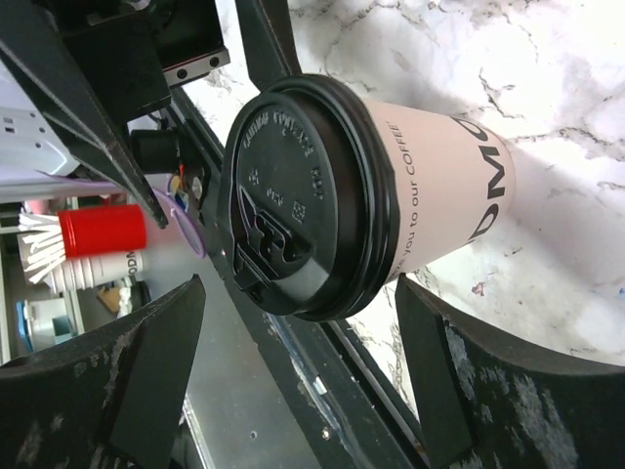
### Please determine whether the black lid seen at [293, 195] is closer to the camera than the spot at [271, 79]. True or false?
true

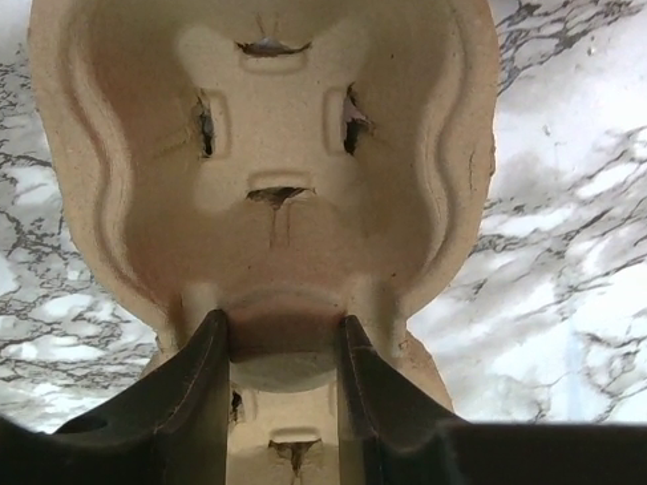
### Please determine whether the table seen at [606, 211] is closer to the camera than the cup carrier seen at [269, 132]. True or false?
false

